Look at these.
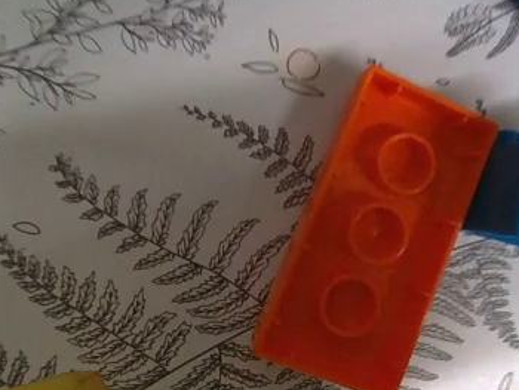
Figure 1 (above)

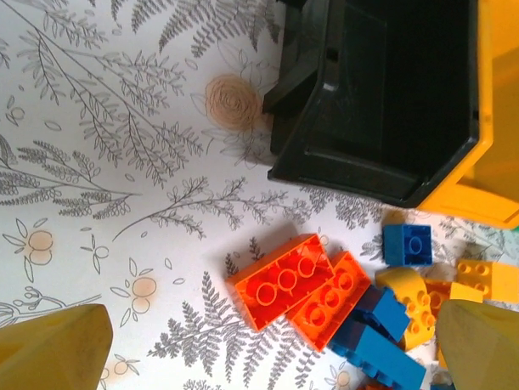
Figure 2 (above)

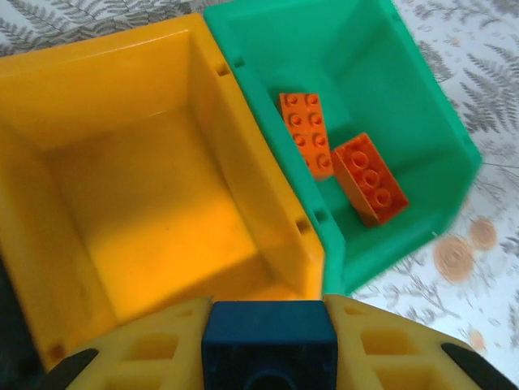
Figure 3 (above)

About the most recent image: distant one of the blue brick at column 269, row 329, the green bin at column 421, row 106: the green bin
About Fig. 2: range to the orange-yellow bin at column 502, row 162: 30 cm
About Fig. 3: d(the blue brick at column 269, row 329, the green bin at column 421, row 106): 19 cm
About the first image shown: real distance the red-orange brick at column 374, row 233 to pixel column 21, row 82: 8 cm
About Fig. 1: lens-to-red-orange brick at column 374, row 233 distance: 12 cm
